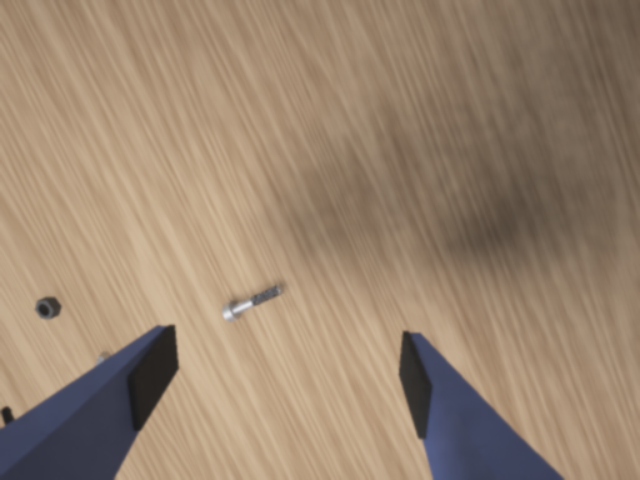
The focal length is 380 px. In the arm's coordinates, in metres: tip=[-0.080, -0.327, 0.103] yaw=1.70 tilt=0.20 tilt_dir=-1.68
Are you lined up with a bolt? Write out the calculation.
Bolt: pixel (244, 305)
Spot straight below the gripper: (330, 275)
Gap right in the picture ~ -0.047 m
Gap up in the picture ~ -0.020 m
Picture right, in the arm's axes = (cos(yaw), sin(yaw)) = (cos(1.70), sin(1.70)) = (-0.129, 0.992)
Picture up, in the arm's axes = (-sin(yaw), cos(yaw)) = (-0.992, -0.129)
Move = gap right * picture right + gap up * picture up = -0.047 * (-0.129, 0.992) + (-0.020) * (-0.992, -0.129) = (0.026, -0.044) m
Target = tip + move = (-0.080, -0.327) + (0.026, -0.044) = (-0.054, -0.371) m
Distance to move = sqrt(0.026**2 + (-0.044)**2) = 0.051 m
Lined up (within 0.02 m)? 0.051 >= 0.02, so no
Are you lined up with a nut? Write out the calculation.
Nut: pixel (48, 308)
Spot straight below the gripper: (330, 275)
Gap right in the picture ~ -0.190 m
Gap up in the picture ~ -0.042 m
Picture right, in the arm's axes = (cos(yaw), sin(yaw)) = (cos(1.70), sin(1.70)) = (-0.129, 0.992)
Picture up, in the arm's axes = (-sin(yaw), cos(yaw)) = (-0.992, -0.129)
Move = gap right * picture right + gap up * picture up = -0.190 * (-0.129, 0.992) + (-0.042) * (-0.992, -0.129) = (0.066, -0.183) m
Target = tip + move = (-0.080, -0.327) + (0.066, -0.183) = (-0.014, -0.510) m
Distance to move = sqrt(0.066**2 + (-0.183)**2) = 0.195 m
Lined up (within 0.02 m)? 0.195 >= 0.02, so no
